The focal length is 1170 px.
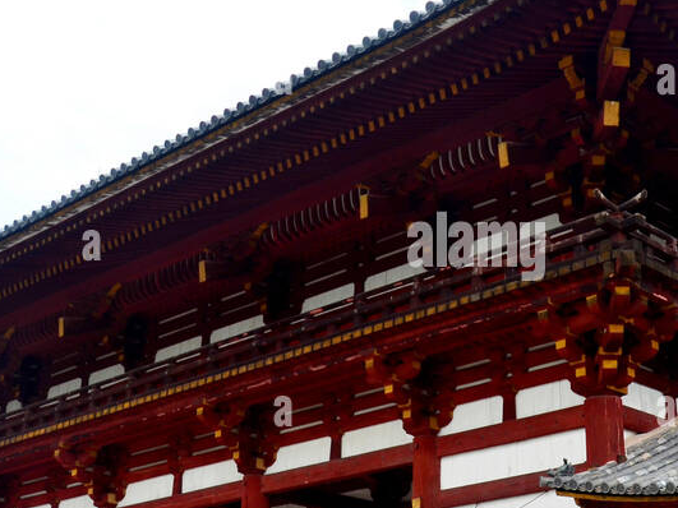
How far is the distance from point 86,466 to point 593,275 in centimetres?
1032

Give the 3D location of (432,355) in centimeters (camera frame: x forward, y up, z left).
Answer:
(1483, -129, -119)

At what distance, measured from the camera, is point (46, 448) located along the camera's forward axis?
20129 millimetres

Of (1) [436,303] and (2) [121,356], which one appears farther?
(2) [121,356]

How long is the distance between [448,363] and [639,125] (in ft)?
12.6

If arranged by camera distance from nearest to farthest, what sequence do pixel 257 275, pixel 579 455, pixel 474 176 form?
pixel 579 455, pixel 474 176, pixel 257 275

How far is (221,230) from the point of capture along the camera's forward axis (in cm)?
1848

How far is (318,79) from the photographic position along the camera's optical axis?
14869 millimetres

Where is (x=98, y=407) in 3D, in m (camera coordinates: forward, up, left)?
(18.73, -2.41, 3.72)

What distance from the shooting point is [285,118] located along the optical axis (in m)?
15.6

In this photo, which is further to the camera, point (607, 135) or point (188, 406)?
point (188, 406)

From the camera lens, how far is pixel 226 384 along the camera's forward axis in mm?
16813

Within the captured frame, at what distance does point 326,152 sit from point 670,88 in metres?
4.78

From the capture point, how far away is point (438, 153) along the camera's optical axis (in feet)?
50.8

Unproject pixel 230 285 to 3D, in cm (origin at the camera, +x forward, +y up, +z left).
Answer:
(1924, -51, 173)

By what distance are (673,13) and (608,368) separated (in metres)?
4.06

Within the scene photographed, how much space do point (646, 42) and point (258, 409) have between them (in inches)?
305

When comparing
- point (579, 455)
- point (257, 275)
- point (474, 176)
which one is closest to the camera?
point (579, 455)

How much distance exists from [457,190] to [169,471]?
684 cm

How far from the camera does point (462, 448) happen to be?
1439cm

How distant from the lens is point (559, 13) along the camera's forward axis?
13.0 metres

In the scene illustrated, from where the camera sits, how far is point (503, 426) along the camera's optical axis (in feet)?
46.0
